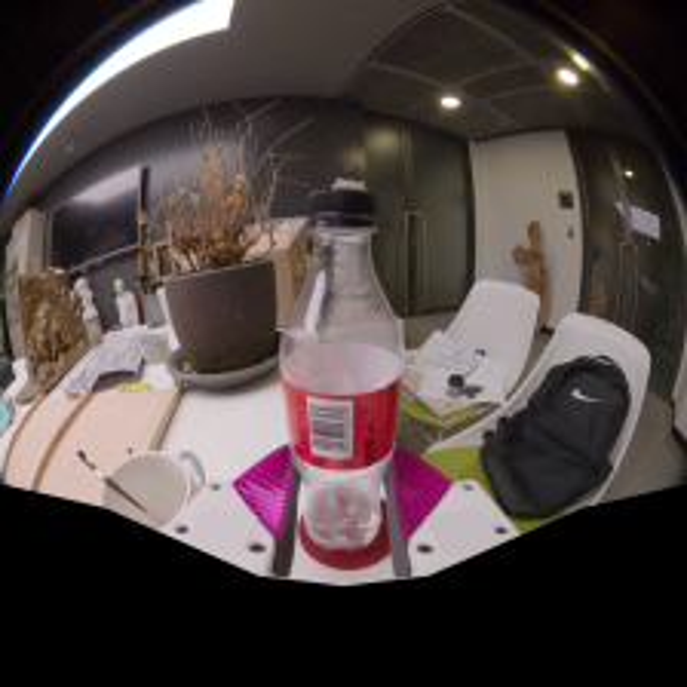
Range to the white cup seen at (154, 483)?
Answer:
16.0 centimetres or so.
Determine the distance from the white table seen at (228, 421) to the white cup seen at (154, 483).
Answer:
The distance is about 18.5 centimetres.
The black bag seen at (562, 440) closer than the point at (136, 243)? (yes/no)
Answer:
yes
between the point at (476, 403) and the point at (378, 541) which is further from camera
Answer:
Looks like the point at (476, 403).
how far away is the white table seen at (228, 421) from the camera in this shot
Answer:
Depth: 34.5 centimetres.
